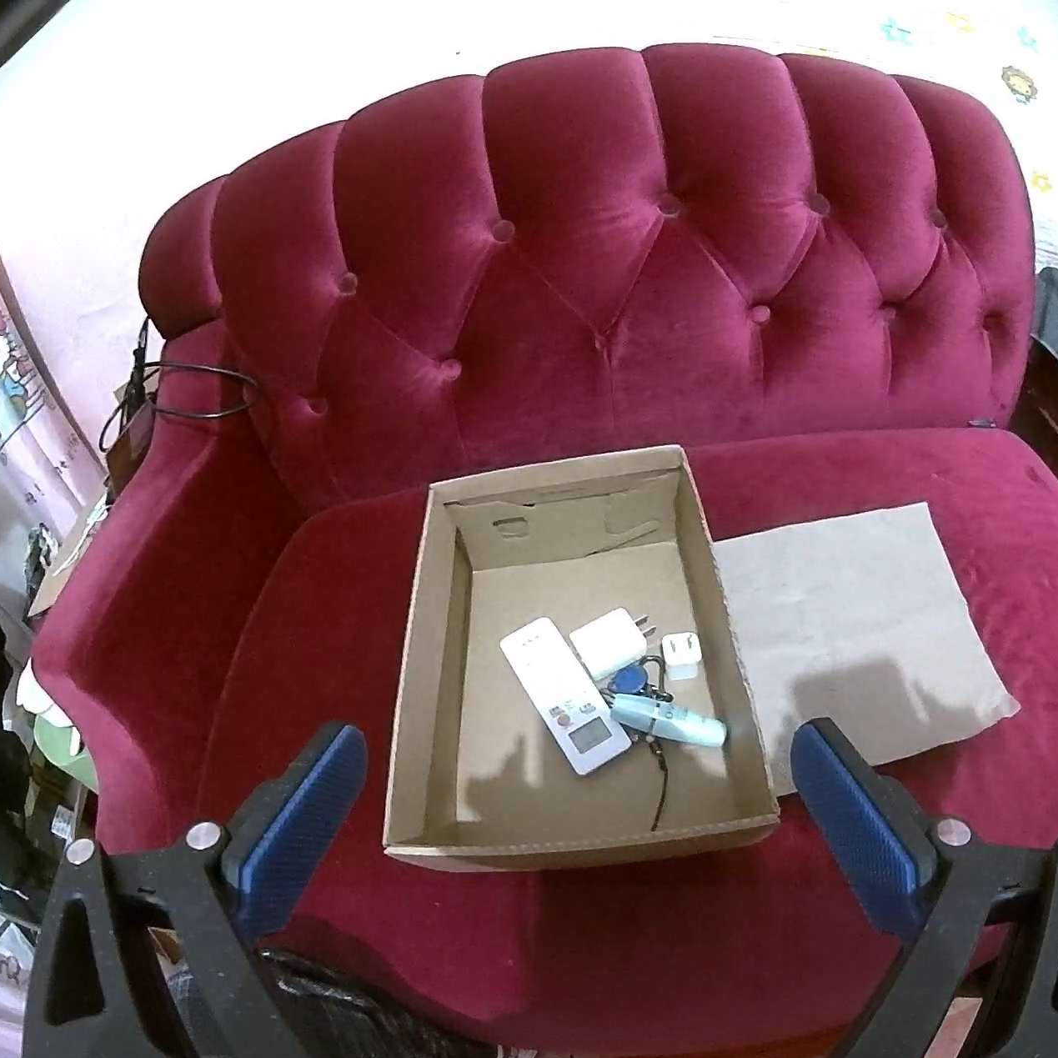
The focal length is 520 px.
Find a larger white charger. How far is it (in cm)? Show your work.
Location: (609, 643)
Edge pixels: (582, 662), (637, 626)
Size in pixels = √((637 − 582)² + (662 − 626)²) = 66 px
True size ≈ 5.3 cm
Depth = focal length × true size / size in pixels = 520 × 5.3 / 66 = 41.8 cm
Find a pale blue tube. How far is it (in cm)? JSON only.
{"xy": [667, 718], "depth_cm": 35.6}
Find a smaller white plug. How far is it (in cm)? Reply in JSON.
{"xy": [679, 653], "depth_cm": 38.7}
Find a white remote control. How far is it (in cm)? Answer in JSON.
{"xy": [563, 705], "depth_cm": 38.7}
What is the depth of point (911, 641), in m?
0.381
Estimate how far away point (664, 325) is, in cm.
50.2
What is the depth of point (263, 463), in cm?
58.8
